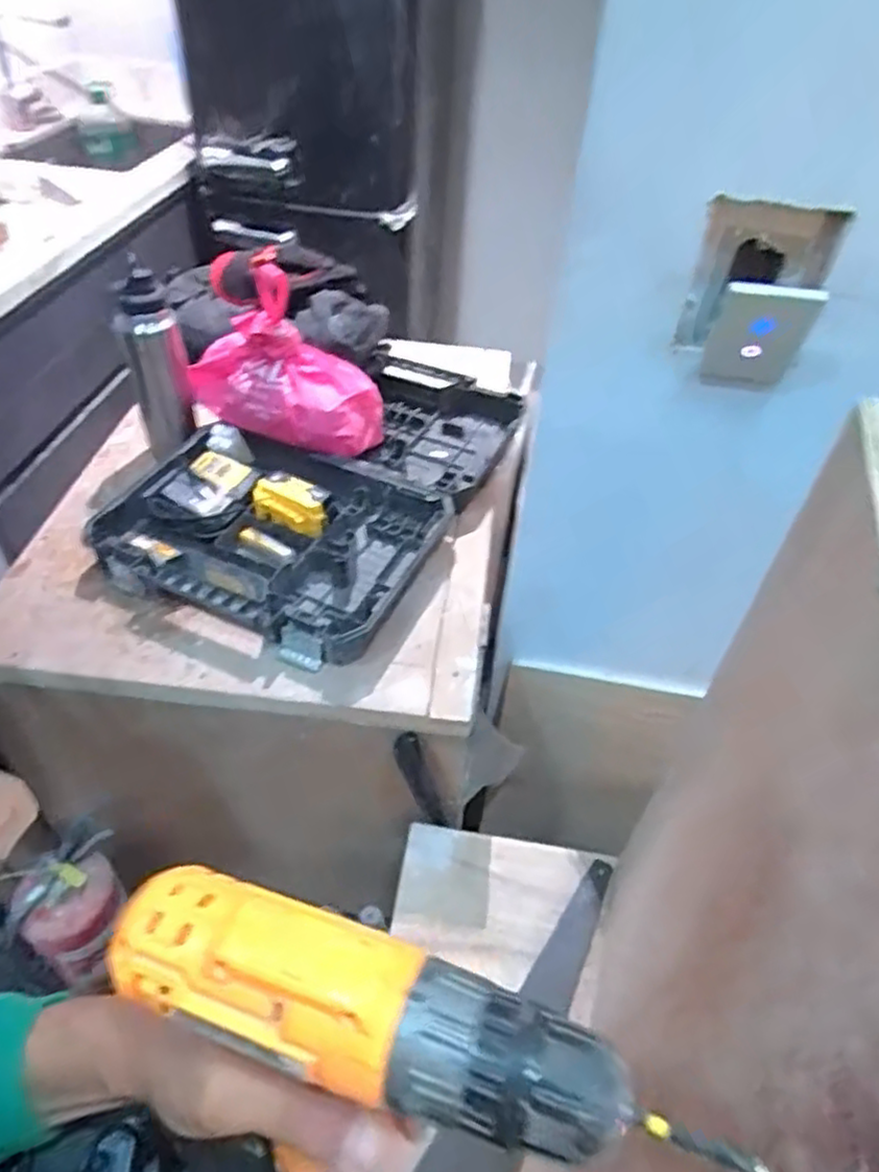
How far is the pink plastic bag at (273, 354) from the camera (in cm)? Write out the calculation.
Opposite edges: (251, 264), (383, 426)
Actual size ~ 31.9 cm
Size in the image = sqrt((383 - 251)**2 + (426 - 264)**2) = 209 px
Focal length ~ 730 px
Depth = focal length * actual size / size in the image = 730 * 31.9 / 209 = 111.4 cm
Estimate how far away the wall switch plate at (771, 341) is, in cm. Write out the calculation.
Opposite edges: (699, 377), (827, 292)
Actual size ~ 15.0 cm
Size in the image = sqrt((827 - 699)**2 + (377 - 292)**2) = 154 px
Depth = focal length * actual size / size in the image = 730 * 15.0 / 154 = 71.1 cm
